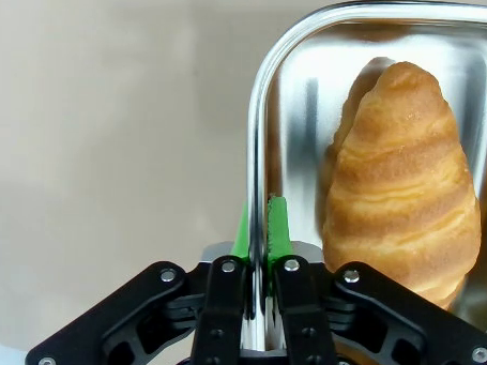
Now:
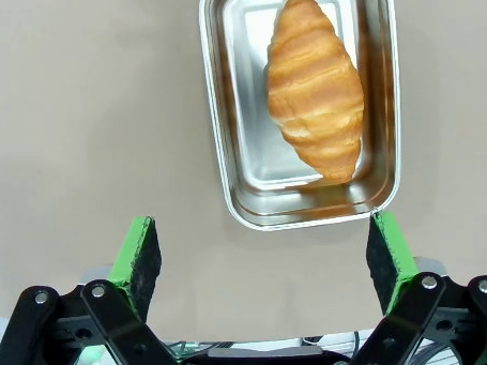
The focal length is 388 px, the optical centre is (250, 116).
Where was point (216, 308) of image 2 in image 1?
hidden
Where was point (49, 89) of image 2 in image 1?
[80, 135]
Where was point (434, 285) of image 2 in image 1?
on the gripper
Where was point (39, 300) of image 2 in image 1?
on the gripper
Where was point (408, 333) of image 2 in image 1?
on the gripper
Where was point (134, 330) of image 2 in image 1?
on the gripper
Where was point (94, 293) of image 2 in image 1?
on the gripper
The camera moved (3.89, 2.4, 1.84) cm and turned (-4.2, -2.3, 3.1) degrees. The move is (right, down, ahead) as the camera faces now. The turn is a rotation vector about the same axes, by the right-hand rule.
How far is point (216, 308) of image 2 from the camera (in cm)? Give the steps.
In image 1: hidden, so can't triangulate
Depth by eye ≈ 36.1 cm
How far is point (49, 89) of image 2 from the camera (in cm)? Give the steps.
In image 1: (80, 135)
Lens distortion: too large to triangulate
Depth by eye ≈ 30.5 cm
